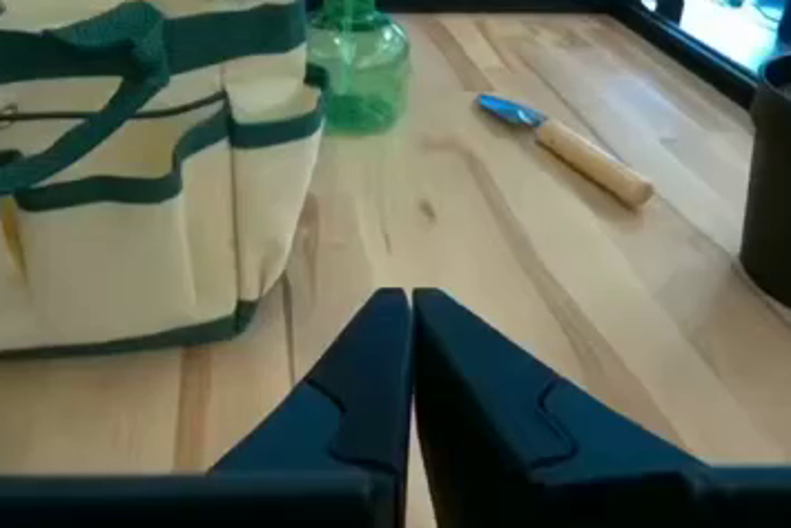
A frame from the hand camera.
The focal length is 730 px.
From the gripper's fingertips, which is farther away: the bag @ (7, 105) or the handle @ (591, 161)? The handle
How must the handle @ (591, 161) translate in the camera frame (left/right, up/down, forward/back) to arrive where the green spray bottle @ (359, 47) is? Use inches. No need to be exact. Left 6 inches, up 3 inches, forward 1 inch
